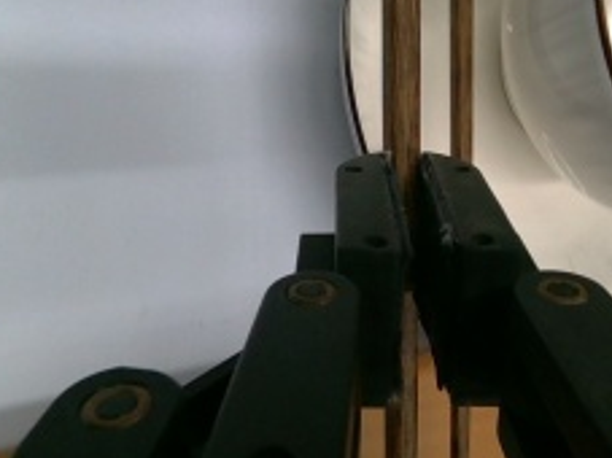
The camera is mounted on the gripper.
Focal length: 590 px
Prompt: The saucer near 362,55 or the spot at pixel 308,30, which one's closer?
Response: The saucer near 362,55 sits closer.

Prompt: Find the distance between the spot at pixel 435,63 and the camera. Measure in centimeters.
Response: It's 17.9 cm away.

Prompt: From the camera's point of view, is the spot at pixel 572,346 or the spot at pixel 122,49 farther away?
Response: I think the spot at pixel 122,49.

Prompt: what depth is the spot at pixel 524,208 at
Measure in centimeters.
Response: It's roughly 20.0 cm from the lens.

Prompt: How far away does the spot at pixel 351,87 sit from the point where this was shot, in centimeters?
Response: Roughly 14.7 cm from the viewpoint.

